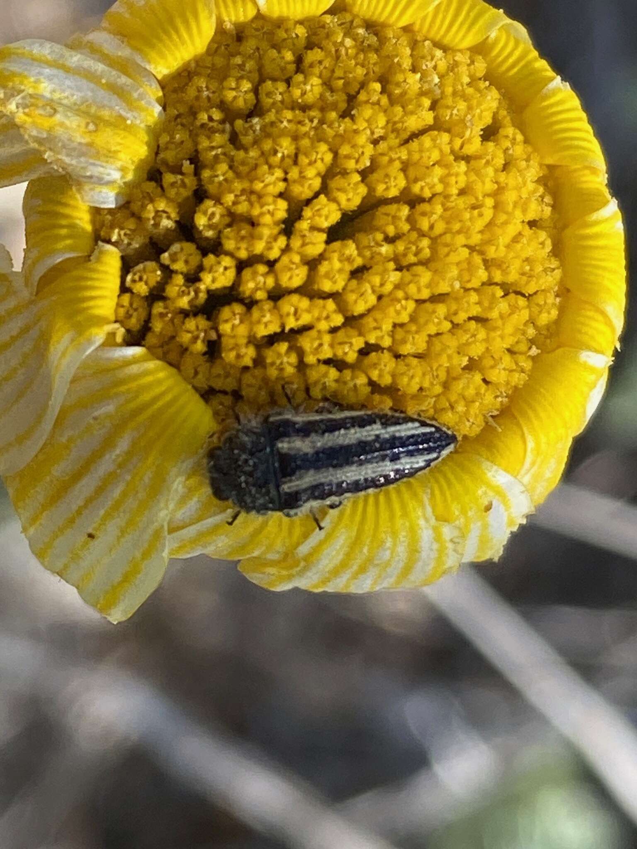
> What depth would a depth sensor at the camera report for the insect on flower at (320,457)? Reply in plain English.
Somewhere near 0.040 m.
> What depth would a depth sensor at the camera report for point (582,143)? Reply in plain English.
Somewhere near 0.045 m.
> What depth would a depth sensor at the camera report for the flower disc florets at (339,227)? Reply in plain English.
Somewhere near 0.041 m.
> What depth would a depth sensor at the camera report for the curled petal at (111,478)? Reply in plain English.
Somewhere near 0.039 m.
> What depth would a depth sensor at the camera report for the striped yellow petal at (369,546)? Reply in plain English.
Somewhere near 0.041 m.
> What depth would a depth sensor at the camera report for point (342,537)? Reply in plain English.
Somewhere near 0.041 m.
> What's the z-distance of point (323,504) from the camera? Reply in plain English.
Its depth is about 0.040 m.
